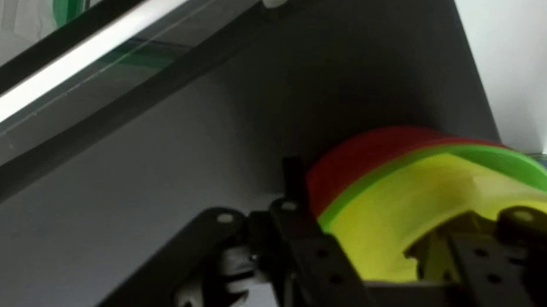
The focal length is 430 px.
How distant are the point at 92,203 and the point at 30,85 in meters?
0.06

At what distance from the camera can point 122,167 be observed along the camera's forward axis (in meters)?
0.18

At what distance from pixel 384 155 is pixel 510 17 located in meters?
0.35

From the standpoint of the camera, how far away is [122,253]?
0.661 ft

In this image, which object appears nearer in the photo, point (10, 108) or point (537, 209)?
point (537, 209)

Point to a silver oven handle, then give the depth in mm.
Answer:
(79, 58), 157 mm

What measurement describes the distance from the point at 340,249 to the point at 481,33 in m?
0.41

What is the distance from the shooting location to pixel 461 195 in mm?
134

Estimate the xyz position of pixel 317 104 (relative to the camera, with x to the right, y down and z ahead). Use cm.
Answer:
(2.0, -2.2, 19.2)

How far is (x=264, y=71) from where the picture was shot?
0.18 m

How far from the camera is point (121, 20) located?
15.4 centimetres

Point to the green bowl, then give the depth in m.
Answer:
[521,164], 0.172 m

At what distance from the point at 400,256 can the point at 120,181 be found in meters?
0.12

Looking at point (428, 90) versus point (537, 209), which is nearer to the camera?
point (537, 209)

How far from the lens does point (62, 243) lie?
0.634 ft

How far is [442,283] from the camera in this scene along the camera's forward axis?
9.9cm

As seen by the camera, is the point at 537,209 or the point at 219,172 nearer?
the point at 537,209

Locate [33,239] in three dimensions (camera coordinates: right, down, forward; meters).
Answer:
(-0.105, 0.038, 0.190)

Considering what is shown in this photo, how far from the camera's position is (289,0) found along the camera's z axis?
0.592 feet
